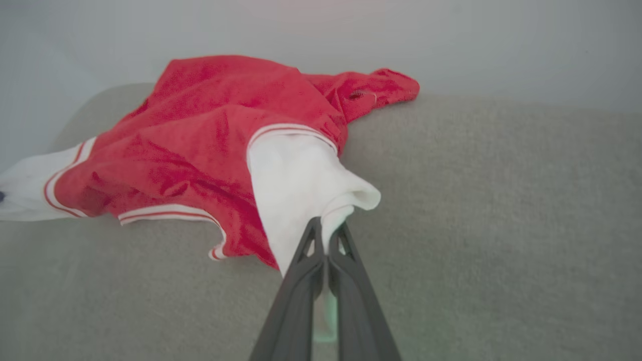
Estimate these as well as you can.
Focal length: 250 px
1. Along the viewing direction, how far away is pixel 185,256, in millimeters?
I'd estimate 240 mm.
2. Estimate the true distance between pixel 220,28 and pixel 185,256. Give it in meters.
Roughly 0.369 m in a straight line.
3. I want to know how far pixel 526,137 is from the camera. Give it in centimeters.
Approximately 21.1 cm.
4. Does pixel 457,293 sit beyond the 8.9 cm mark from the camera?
Yes.
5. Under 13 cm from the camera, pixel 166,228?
No.
